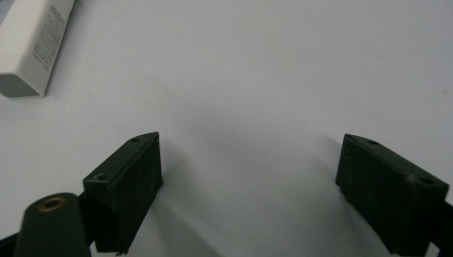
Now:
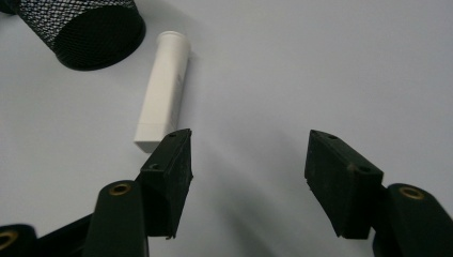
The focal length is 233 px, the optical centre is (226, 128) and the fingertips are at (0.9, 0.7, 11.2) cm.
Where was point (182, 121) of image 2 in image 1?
[61, 69]
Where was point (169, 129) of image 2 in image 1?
[31, 63]
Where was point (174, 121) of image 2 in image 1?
[48, 63]
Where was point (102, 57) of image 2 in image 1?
out of view
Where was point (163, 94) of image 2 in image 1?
[26, 24]
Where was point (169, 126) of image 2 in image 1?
[31, 60]
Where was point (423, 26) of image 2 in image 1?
out of view
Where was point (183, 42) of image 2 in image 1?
out of view
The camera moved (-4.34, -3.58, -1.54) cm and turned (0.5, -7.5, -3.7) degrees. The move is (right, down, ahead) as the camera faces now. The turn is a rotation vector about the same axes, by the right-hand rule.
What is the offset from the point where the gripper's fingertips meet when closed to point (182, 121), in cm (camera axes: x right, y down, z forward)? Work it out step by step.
Same point in image 1: (61, 69)
Lens distortion: small
Without the rotation = (61, 69) rotated by (-0.5, 7.5, 3.7) degrees = (107, 67)
Parallax in x = 107 − 182 = -75 px
Pixels from centre = 107 − 226 = -119 px
Depth = (focal length × move right − pixels from centre × move ahead) ÷ parallax = (233 × (-4.34) − (-119) × (-1.54)) ÷ (-75) = (-1011.22 − 183.26) ÷ (-75) = -1194.48 ÷ (-75) = 15.9 cm
Right of the camera = (x − centre x) × depth ÷ focal length = (182 − 226) × 15.9 ÷ 233 = -3.0 cm
Down from the camera = (y − centre y) × depth ÷ focal length = (121 − 128) × 15.9 ÷ 233 = -0.5 cm
Offset = (right, down, depth) − fingertips = (-3.0, -0.5, 15.9) − (0.9, 0.7, 11.2) = (-3.9, -1.2, 4.7) cm
Is that point where the fingertips would close? no
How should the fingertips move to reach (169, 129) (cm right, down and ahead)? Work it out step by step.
Same point in image 1: (31, 63)
Lens distortion: small
Without the rotation = (31, 63) rotated by (-0.5, 7.5, 3.7) degrees = (82, 61)
Parallax in x = 82 − 169 = -87 px
Pixels from centre = 82 − 226 = -144 px
Depth = (focal length × move right − pixels from centre × move ahead) ÷ parallax = (233 × (-4.34) − (-144) × (-1.54)) ÷ (-87) = (-1011.22 − 221.76) ÷ (-87) = -1232.98 ÷ (-87) = 14.2 cm
Right of the camera = (x − centre x) × depth ÷ focal length = (169 − 226) × 14.2 ÷ 233 = -3.5 cm
Down from the camera = (y − centre y) × depth ÷ focal length = (129 − 128) × 14.2 ÷ 233 = 0.1 cm
Offset = (right, down, depth) − fingertips = (-3.5, 0.1, 14.2) − (0.9, 0.7, 11.2) = (-4.4, -0.6, 3.0) cm
Is that point where the fingertips would close? no
